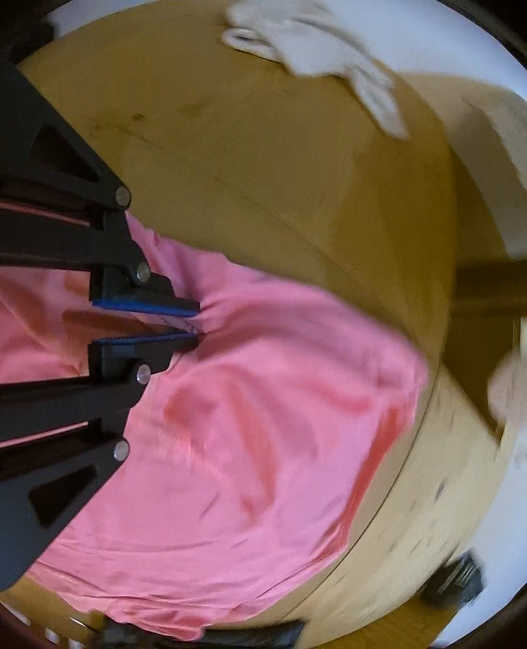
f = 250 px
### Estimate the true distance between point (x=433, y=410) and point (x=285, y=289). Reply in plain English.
Close to 21.1 centimeters.

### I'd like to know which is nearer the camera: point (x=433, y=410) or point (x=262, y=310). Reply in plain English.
Looks like point (x=262, y=310).

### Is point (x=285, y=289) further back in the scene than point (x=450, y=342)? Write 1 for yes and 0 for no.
0

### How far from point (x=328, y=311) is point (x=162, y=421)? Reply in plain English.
approx 11.4 centimeters

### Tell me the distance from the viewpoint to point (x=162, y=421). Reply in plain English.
That's 11.5 centimeters.

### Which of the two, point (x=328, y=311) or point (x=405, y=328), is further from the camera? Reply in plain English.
The more distant is point (x=405, y=328).

